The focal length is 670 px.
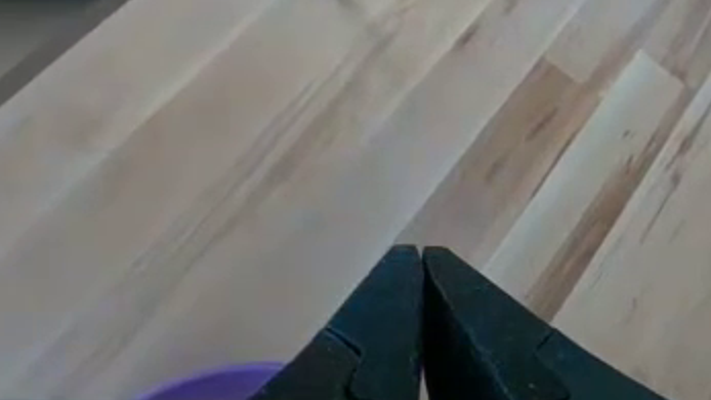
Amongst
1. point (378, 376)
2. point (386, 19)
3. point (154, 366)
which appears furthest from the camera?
point (386, 19)

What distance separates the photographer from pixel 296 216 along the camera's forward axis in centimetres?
33.5

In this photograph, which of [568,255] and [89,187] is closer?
[89,187]

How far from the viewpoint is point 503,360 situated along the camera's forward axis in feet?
0.224

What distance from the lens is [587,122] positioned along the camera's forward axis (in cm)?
37.9

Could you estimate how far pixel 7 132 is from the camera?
322 mm

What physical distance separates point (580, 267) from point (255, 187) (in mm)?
176

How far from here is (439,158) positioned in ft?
1.172

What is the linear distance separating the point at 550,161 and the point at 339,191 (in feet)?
0.397

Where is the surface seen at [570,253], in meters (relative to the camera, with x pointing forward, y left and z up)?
(0.354, -0.115, -0.028)

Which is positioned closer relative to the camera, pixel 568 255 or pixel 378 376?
pixel 378 376

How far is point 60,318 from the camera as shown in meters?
0.303

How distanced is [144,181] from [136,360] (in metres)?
0.084

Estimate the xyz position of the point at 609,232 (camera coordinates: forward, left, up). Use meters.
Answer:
(0.361, -0.139, -0.018)

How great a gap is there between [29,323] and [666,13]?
0.402 metres

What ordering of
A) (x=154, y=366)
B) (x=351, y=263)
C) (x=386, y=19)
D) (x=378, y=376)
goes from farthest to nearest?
(x=386, y=19) → (x=351, y=263) → (x=154, y=366) → (x=378, y=376)

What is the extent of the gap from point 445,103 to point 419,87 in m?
0.017

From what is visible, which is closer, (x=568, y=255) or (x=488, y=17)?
(x=568, y=255)

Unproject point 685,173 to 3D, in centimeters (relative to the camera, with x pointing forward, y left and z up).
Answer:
(38.1, -19.1, 1.6)

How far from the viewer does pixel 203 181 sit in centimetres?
33.2

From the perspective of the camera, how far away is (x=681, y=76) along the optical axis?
40.0cm

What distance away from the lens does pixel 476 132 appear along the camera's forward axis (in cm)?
36.6

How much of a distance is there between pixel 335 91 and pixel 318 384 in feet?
1.001
